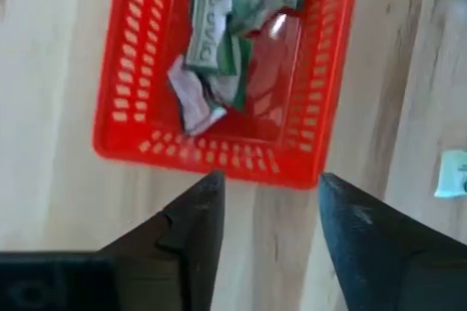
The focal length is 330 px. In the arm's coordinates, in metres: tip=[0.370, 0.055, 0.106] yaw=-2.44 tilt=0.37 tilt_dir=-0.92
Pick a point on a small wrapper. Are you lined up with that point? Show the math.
Small wrapper: pixel (200, 110)
Spot straight below the gripper: (265, 173)
Offset right in the image ~ -0.036 m
Offset up in the image ~ 0.035 m
Image right, in the arm's axes = (cos(yaw), sin(yaw)) = (cos(-2.44), sin(-2.44)) = (-0.764, -0.645)
Image up, in the arm's axes = (-sin(yaw), cos(yaw)) = (0.645, -0.764)
Move = offset right * image right + offset up * image up = -0.036 * (-0.764, -0.645) + 0.035 * (0.645, -0.764) = (0.050, -0.004) m
Target = tip + move = (0.370, 0.055) + (0.050, -0.004) = (0.420, 0.051) m
Length of the move = sqrt(0.050**2 + (-0.004)**2) = 0.050 m
Lined up (within 0.02 m)? 0.050 >= 0.02, so no
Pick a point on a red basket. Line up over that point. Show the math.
Red basket: pixel (266, 143)
Spot straight below the gripper: (265, 173)
Offset right in the image ~ 0.004 m
Offset up in the image ~ 0.014 m
Image right, in the arm's axes = (cos(yaw), sin(yaw)) = (cos(-2.44), sin(-2.44)) = (-0.764, -0.645)
Image up, in the arm's axes = (-sin(yaw), cos(yaw)) = (0.645, -0.764)
Move = offset right * image right + offset up * image up = 0.004 * (-0.764, -0.645) + 0.014 * (0.645, -0.764) = (0.006, -0.013) m
Target = tip + move = (0.370, 0.055) + (0.006, -0.013) = (0.376, 0.042) m
Length of the move = sqrt(0.006**2 + (-0.013)**2) = 0.014 m
Lined up before moving (within 0.02 m)? 0.014 < 0.02, so yes
